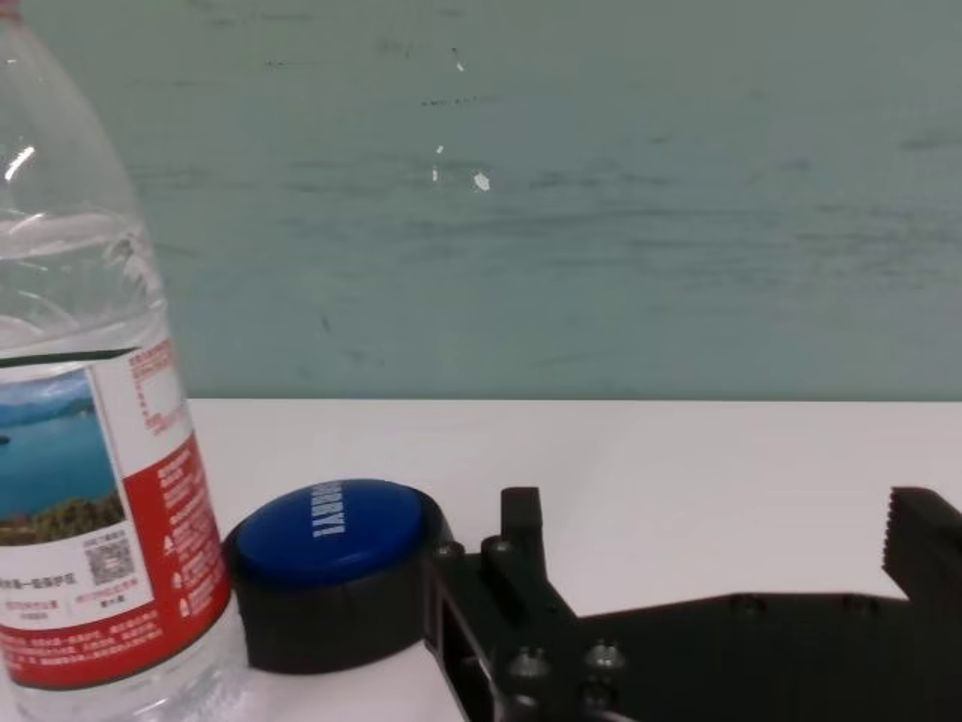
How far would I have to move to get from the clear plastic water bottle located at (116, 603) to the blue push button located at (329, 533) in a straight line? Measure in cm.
The vector from the clear plastic water bottle located at (116, 603) to the blue push button located at (329, 533) has a length of 8.1 centimetres.
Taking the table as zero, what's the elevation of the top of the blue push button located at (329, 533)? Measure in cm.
The top of the blue push button located at (329, 533) is 4.1 centimetres above the table.
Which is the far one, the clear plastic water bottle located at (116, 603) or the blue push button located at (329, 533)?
Seen from the camera, of the clear plastic water bottle located at (116, 603) and the blue push button located at (329, 533) the further one is the blue push button.
